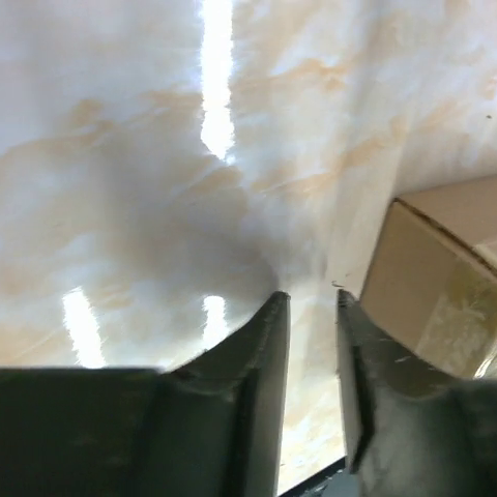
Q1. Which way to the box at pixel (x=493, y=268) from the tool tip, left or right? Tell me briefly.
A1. Relative to the gripper, the box at pixel (x=493, y=268) is on the right.

